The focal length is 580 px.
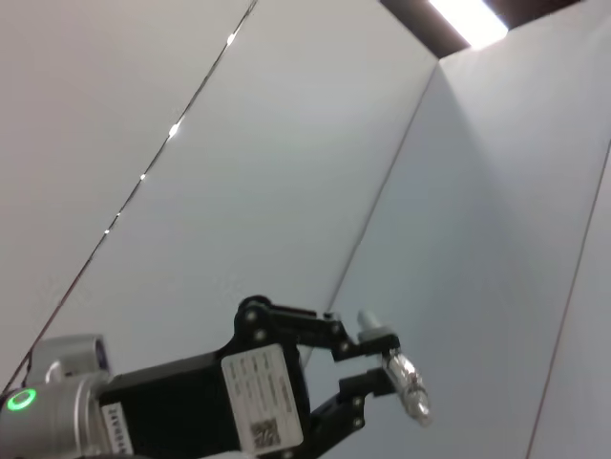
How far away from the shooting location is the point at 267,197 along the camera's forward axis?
90.8 centimetres

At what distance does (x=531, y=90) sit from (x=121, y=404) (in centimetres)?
77.3

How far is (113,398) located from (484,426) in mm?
446

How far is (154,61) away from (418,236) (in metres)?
0.465

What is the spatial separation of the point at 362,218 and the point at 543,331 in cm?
42.8

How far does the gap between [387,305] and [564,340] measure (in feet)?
0.943

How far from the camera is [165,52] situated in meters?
0.843

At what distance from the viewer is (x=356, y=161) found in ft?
3.304

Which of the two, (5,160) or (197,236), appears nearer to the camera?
(5,160)

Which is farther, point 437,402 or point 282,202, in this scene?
point 282,202

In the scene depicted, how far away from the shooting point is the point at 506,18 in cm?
260.9

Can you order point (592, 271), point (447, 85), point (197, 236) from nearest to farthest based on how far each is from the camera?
1. point (592, 271)
2. point (197, 236)
3. point (447, 85)

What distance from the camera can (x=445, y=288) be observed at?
0.777 m

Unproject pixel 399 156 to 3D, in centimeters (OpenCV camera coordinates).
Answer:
(16.0, -13.7, 105.5)

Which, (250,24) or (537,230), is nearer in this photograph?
(537,230)

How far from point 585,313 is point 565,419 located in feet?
0.369

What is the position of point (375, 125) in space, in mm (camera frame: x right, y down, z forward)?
(114, -189, 1036)

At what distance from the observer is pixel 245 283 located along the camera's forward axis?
868 mm

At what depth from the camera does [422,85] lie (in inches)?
43.49

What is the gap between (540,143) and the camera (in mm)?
789

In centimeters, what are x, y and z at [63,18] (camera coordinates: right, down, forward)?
(-32.7, -28.0, 76.8)

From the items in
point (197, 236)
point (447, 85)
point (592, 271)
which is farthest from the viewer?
point (447, 85)

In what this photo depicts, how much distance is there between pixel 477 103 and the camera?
0.956 meters
